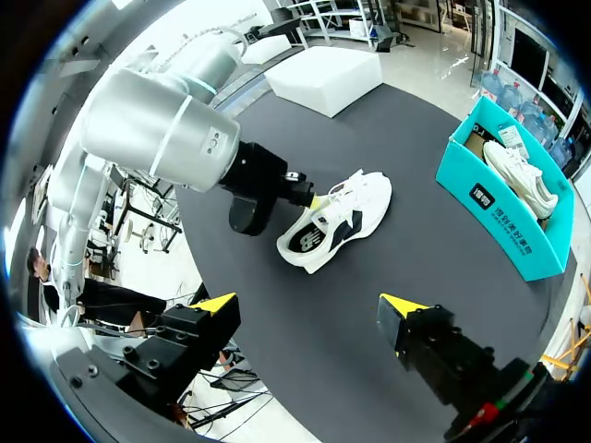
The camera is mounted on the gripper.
1. To help a person at the camera spot the insole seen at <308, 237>, should I tell them it's left or right of the teal shoebox?
(A) right
(B) left
(B) left
2. Which way should a wrist camera swing, left or right, to re-center its view from the teal shoebox to the white block seen at <323, 78>?
(A) left
(B) right
(A) left
3. In a camera coordinate system whose z axis points into the scene, would the teal shoebox sit at a lower z than the white block seen at <323, 78>?
(A) yes
(B) no
(A) yes
